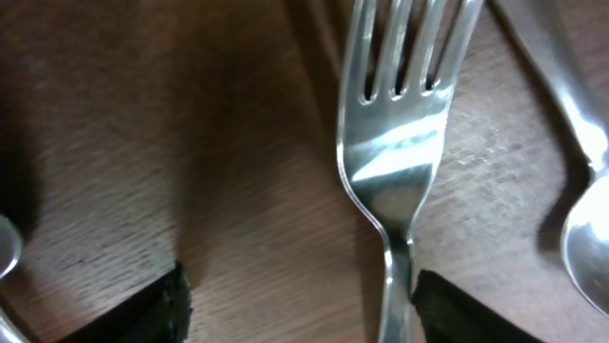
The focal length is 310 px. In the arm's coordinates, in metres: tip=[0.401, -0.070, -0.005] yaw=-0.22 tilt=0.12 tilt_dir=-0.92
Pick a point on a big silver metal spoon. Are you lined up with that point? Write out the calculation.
Big silver metal spoon: at (531, 14)
Where the gripper would land: (299, 272)
Offset right in the image ~ 0.050 m
Offset up in the image ~ 0.074 m
Image right, in the arm's axes = (cos(yaw), sin(yaw)) = (cos(-0.22), sin(-0.22)) = (0.976, -0.218)
Image up, in the arm's axes = (-sin(yaw), cos(yaw)) = (0.218, 0.976)
Move = offset right * image right + offset up * image up = 0.050 * (0.976, -0.218) + 0.074 * (0.218, 0.976) = (0.065, 0.061) m
Goal = tip + move = (0.401, -0.070) + (0.065, 0.061) = (0.466, -0.009) m
Length of the move = sqrt(0.065**2 + 0.061**2) = 0.089 m
Lined up (within 0.02 m)? 0.089 >= 0.02, so no
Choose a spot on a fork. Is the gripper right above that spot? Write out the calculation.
Fork: at (392, 124)
Where the gripper would land: (299, 272)
Offset right in the image ~ 0.023 m
Offset up in the image ~ 0.050 m
Image right, in the arm's axes = (cos(yaw), sin(yaw)) = (cos(-0.22), sin(-0.22)) = (0.976, -0.218)
Image up, in the arm's axes = (-sin(yaw), cos(yaw)) = (0.218, 0.976)
Move = offset right * image right + offset up * image up = 0.023 * (0.976, -0.218) + 0.050 * (0.218, 0.976) = (0.033, 0.044) m
Goal = tip + move = (0.401, -0.070) + (0.033, 0.044) = (0.434, -0.026) m
Length of the move = sqrt(0.033**2 + 0.044**2) = 0.055 m
Lined up (within 0.02 m)? 0.055 >= 0.02, so no
